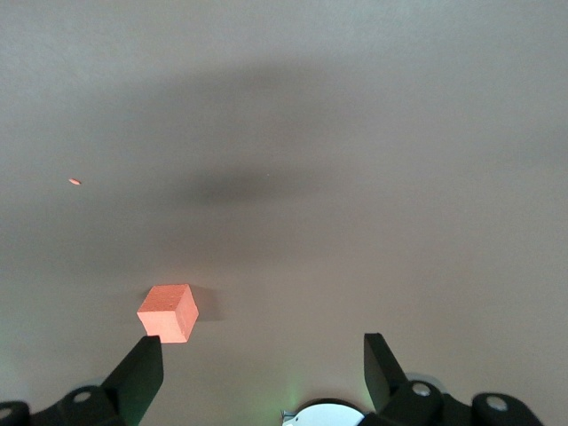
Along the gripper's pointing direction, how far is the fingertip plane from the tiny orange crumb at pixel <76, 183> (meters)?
0.322 meters
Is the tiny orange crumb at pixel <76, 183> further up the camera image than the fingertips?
Yes
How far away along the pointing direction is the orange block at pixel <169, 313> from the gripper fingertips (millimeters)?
316 millimeters
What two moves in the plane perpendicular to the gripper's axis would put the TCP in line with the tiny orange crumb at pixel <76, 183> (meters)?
0.277 meters left / 0.067 meters up
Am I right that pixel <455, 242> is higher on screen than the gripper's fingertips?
Yes
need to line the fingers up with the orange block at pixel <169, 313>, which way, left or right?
Left
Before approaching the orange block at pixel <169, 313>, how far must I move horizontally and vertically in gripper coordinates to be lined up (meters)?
0.153 meters left / 0.120 meters down
